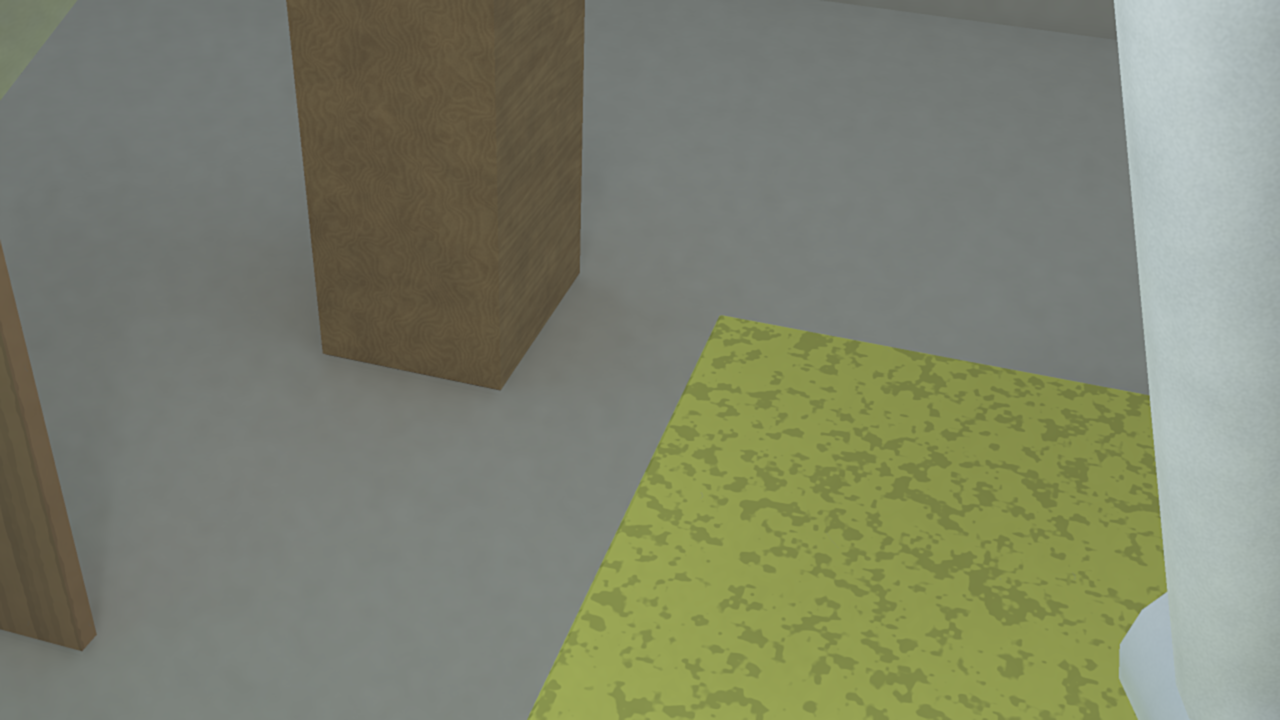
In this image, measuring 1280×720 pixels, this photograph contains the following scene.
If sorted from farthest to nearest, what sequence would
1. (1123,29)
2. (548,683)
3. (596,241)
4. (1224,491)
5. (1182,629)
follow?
1. (596,241)
2. (548,683)
3. (1182,629)
4. (1224,491)
5. (1123,29)

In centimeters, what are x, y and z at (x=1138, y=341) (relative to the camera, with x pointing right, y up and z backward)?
(89.1, 3.3, -247.7)

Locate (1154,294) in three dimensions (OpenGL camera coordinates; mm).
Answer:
(96, 12, -259)

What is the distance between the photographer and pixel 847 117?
3.254 meters

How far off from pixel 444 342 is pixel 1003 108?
67.56 inches

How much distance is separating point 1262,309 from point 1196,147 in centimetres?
3.4

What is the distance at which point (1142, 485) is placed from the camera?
0.739 m

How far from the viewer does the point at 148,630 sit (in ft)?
5.875

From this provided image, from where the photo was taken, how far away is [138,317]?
2410mm

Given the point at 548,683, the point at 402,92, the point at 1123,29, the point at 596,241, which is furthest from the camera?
the point at 596,241

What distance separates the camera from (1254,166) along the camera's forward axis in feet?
0.747

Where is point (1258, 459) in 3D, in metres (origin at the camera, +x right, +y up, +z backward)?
(0.117, -0.019, -0.263)

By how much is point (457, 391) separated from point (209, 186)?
90.8 cm

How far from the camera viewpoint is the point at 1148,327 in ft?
0.889

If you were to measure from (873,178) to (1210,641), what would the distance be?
2.750m

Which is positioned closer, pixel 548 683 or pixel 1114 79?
pixel 548 683

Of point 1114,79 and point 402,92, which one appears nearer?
point 402,92

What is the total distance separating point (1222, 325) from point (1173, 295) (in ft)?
0.033

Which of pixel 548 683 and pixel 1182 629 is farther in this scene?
pixel 548 683

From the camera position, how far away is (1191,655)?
0.311 m

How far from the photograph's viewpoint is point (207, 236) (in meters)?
2.658

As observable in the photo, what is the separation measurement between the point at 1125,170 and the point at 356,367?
178.0 centimetres

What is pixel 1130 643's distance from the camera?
14.01 inches
